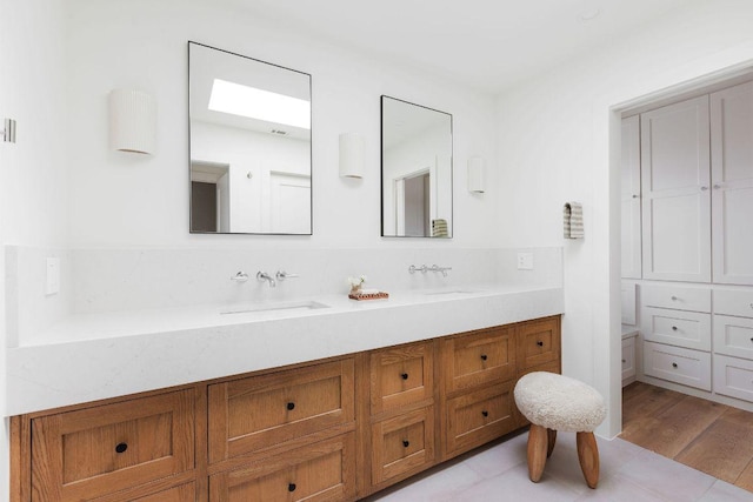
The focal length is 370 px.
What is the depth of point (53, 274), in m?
1.259
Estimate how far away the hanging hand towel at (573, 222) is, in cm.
223.6
